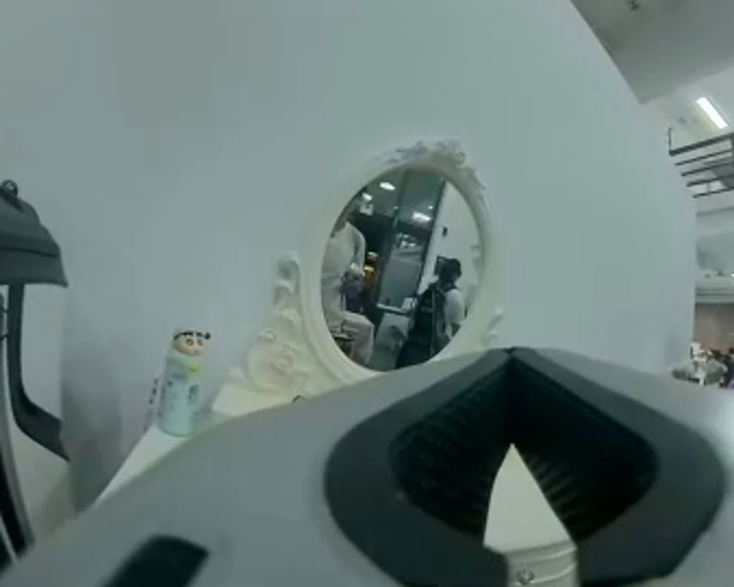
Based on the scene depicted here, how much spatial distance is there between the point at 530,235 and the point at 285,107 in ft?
2.753

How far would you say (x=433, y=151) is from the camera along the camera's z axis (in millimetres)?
860

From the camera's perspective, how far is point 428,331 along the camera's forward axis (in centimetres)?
99.1

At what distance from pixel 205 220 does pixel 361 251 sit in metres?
0.394

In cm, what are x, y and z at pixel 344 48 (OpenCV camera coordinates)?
(-11.6, -66.9, 80.2)

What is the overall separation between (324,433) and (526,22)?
5.009ft

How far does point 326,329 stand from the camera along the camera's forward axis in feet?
2.880

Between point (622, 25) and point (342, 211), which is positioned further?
point (622, 25)

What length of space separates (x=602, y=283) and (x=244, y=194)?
126.7cm

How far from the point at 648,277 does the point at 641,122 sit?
33.98 inches

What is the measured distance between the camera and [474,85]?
897 millimetres

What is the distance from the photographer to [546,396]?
0.089 metres

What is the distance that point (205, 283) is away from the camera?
2.651 feet

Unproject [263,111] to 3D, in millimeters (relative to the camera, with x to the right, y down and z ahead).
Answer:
(-288, -431, 786)

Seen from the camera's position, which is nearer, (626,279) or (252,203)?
(252,203)

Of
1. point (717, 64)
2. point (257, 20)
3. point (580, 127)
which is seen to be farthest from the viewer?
point (717, 64)

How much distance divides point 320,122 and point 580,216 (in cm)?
98.5

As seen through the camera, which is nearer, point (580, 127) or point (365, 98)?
point (365, 98)

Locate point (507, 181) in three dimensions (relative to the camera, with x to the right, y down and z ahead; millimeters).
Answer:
(438, -353, 950)

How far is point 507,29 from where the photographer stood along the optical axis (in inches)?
35.73

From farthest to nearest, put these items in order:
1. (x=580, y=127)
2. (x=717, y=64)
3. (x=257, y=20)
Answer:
(x=717, y=64)
(x=580, y=127)
(x=257, y=20)

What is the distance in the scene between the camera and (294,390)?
870mm

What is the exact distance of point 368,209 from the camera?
915 millimetres
